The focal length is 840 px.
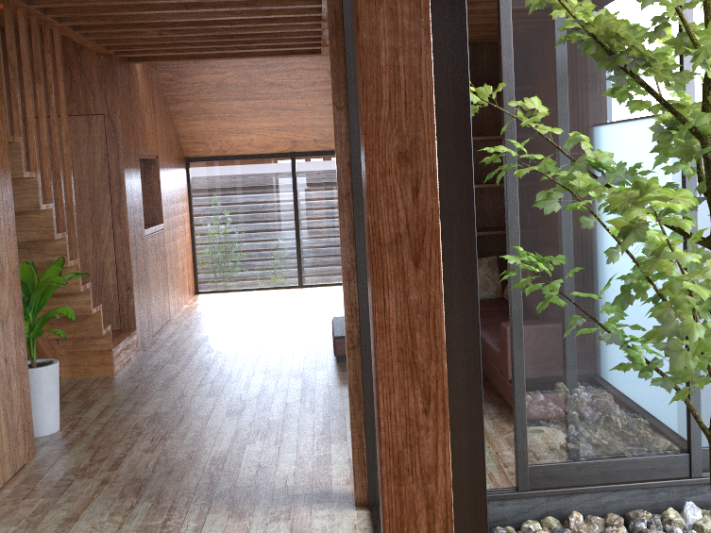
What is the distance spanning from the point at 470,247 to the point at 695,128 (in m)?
1.36

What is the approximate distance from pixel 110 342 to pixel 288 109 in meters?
3.74

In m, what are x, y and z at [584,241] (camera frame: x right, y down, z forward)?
(0.92, -0.10, 3.32)

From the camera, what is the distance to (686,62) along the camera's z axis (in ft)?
10.6

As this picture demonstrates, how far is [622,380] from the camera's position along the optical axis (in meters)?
3.39

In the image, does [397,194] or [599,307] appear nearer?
[397,194]

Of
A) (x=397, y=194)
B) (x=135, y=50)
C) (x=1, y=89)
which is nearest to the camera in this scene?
(x=397, y=194)

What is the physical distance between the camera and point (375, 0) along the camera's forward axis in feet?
3.67

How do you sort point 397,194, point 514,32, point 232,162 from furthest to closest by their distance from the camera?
1. point 232,162
2. point 514,32
3. point 397,194

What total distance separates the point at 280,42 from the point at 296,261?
3823 millimetres

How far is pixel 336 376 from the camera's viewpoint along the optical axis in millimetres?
5472

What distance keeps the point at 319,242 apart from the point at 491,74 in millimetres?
3397

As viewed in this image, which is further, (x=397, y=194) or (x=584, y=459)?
(x=584, y=459)

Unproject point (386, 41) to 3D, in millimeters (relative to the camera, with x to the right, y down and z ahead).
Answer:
(42, -307, 1126)

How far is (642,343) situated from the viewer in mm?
2406

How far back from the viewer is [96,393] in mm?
5402

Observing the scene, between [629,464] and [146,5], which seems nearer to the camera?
[629,464]

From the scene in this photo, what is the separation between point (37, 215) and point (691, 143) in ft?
12.0

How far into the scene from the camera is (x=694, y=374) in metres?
2.39

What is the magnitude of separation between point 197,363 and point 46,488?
7.62 feet

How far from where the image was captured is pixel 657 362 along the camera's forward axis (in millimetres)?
2359

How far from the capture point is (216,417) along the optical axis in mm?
4727

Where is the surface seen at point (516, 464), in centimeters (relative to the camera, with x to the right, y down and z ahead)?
(65, 81, 341)
